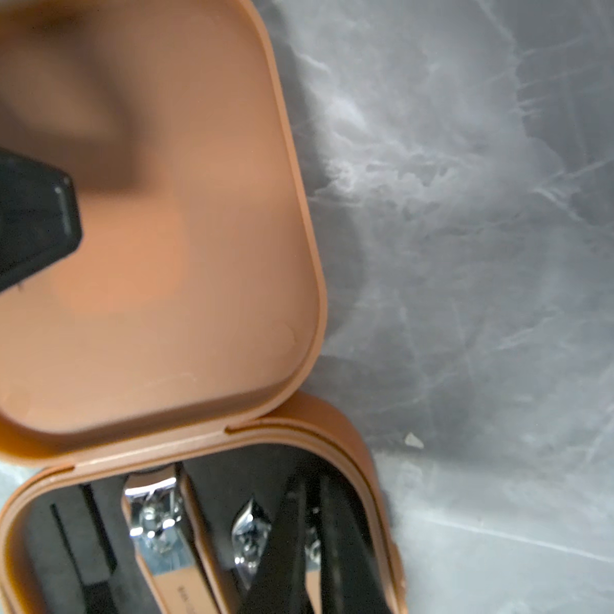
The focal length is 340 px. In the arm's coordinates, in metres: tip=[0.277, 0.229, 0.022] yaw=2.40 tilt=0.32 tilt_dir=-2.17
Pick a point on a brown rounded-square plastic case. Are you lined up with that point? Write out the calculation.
Brown rounded-square plastic case: at (307, 425)
Going straight down, the gripper lands at: (300, 466)
Gap right in the image ≈ 0.002 m
Gap up in the image ≈ 0.020 m
Image right, in the arm's axes = (cos(yaw), sin(yaw)) = (cos(2.40), sin(2.40)) = (-0.737, 0.675)
Image up, in the arm's axes = (-sin(yaw), cos(yaw)) = (-0.675, -0.737)
Move = gap right × image right + gap up × image up = 0.002 × (-0.737, 0.675) + 0.020 × (-0.675, -0.737) = (-0.015, -0.013) m
Target = tip + move = (0.277, 0.229) + (-0.015, -0.013) = (0.262, 0.216) m
Length of the move = √((-0.015)² + (-0.013)²) = 0.01985 m
Lined up (within 0.02 m)? 0.01985 < 0.02, so yes
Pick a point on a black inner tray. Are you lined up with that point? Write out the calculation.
Black inner tray: at (73, 531)
Going straight down, the gripper lands at: (300, 466)
Gap right in the image ≈ -0.066 m
Gap up in the image ≈ -0.013 m
Image right, in the arm's axes = (cos(yaw), sin(yaw)) = (cos(2.40), sin(2.40)) = (-0.737, 0.675)
Image up, in the arm's axes = (-sin(yaw), cos(yaw)) = (-0.675, -0.737)
Move = gap right × image right + gap up × image up = -0.066 × (-0.737, 0.675) + (-0.013) × (-0.675, -0.737) = (0.057, -0.035) m
Target = tip + move = (0.277, 0.229) + (0.057, -0.035) = (0.334, 0.194) m
Length of the move = √(0.057² + (-0.035)²) = 0.067 m
Lined up (within 0.02 m)? 0.067 ≥ 0.02, so no
